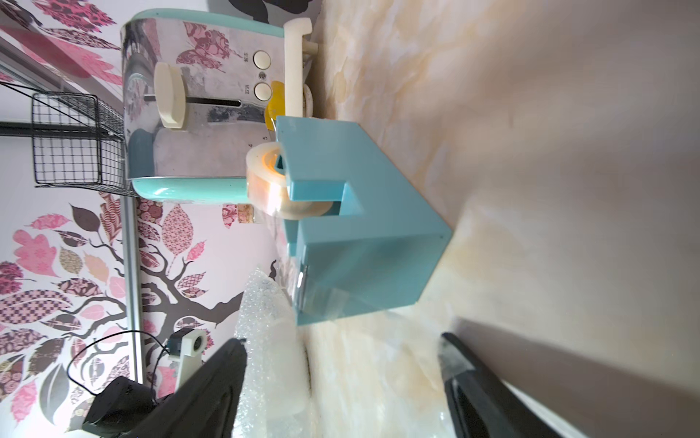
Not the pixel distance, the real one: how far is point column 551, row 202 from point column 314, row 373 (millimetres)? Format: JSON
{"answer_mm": 339}

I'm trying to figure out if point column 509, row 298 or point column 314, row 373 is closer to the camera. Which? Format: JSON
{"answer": "point column 509, row 298"}

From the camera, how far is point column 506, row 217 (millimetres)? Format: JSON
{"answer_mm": 71}

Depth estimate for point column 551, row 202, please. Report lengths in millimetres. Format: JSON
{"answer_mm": 61}

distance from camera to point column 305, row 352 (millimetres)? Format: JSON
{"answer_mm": 372}

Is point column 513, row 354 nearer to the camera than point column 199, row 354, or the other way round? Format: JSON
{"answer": "point column 513, row 354"}

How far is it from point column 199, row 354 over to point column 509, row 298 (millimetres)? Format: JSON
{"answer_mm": 515}

